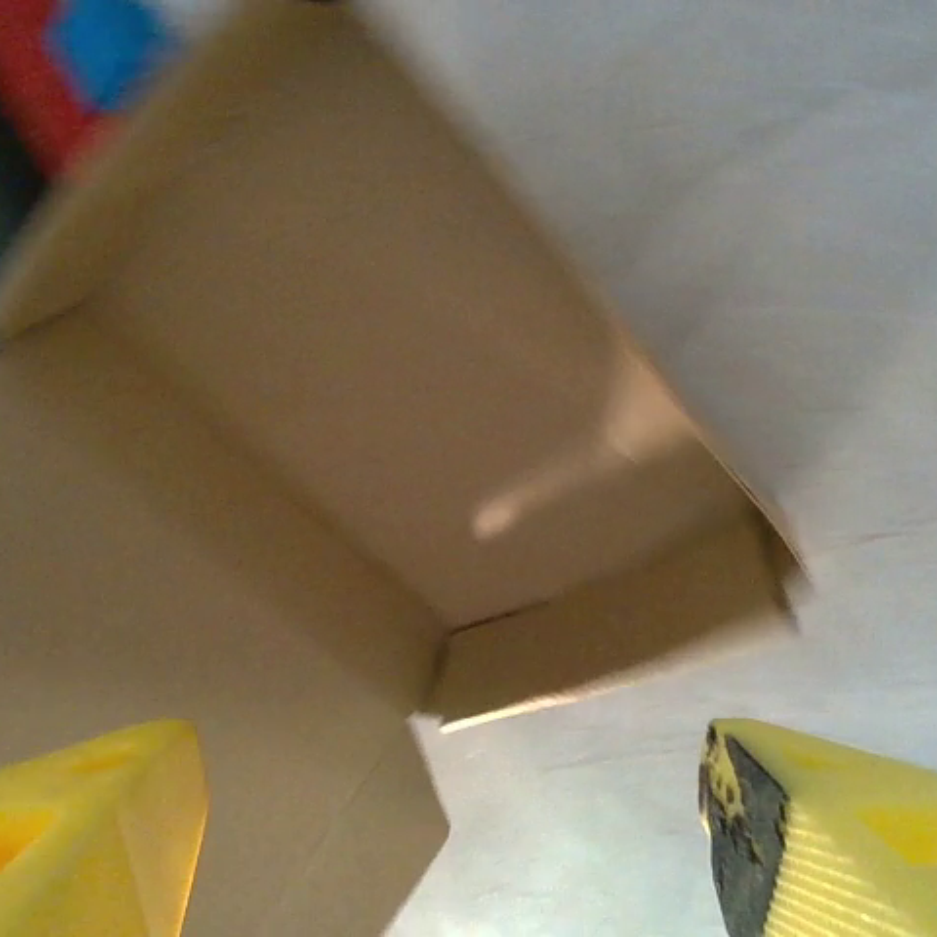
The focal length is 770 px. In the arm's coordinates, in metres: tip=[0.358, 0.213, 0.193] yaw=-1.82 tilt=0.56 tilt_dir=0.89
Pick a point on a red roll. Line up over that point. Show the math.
Red roll: at (18, 59)
Where the gripper would land: (727, 466)
Error right in the picture ≈ -0.286 m
Error up in the picture ≈ 0.152 m
Picture right, in the arm's axes = (cos(yaw), sin(yaw)) = (cos(-1.82), sin(-1.82)) = (-0.247, -0.969)
Picture up, in the arm's axes = (-sin(yaw), cos(yaw)) = (0.969, -0.247)
Move = error right × picture right + error up × picture up = -0.286 × (-0.247, -0.969) + 0.152 × (0.969, -0.247) = (0.218, 0.240) m
Target = tip + move = (0.358, 0.213) + (0.218, 0.240) = (0.576, 0.453) m
Length of the move = √(0.218² + 0.240²) = 0.324 m
Already lined up (within 0.02 m)? 0.324 ≥ 0.02, so no
